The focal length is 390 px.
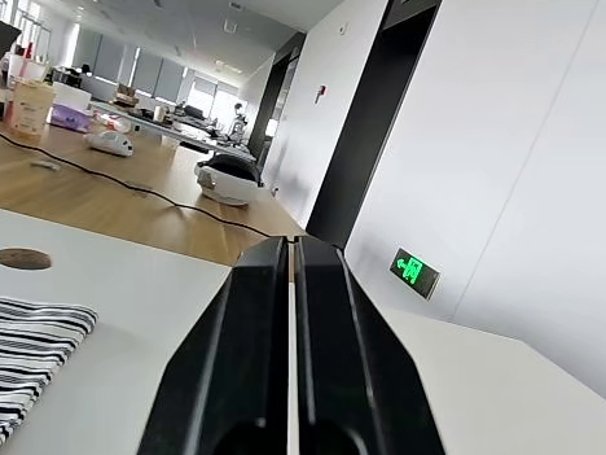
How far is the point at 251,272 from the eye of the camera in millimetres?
75

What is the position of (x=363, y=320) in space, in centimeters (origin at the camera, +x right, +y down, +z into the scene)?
(1.0, 1.6, 6.6)

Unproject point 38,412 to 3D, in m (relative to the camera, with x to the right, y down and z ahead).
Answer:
(-0.148, 0.104, 0.218)

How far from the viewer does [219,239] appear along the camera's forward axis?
0.68m

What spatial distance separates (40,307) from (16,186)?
355 mm

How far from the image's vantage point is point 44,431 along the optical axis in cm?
20.9

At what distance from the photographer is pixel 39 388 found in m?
0.23

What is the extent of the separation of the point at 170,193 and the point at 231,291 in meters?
0.84

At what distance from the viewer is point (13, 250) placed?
0.38 m

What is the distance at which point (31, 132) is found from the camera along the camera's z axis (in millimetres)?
895

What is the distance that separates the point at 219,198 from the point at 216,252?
0.37 metres

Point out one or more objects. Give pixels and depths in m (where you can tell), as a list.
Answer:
- wooden table (99,200): 0.640 m
- green sign (411,266)

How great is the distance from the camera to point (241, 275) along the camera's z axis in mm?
74

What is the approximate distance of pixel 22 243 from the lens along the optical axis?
40.2cm
